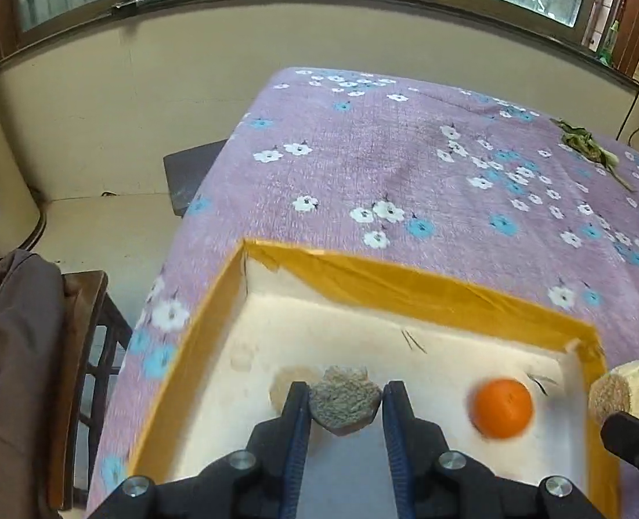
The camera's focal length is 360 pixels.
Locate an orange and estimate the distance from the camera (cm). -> (x=502, y=408), 15.0 centimetres
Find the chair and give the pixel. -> (x=78, y=393)
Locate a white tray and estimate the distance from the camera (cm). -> (x=408, y=282), 19.1 centimetres
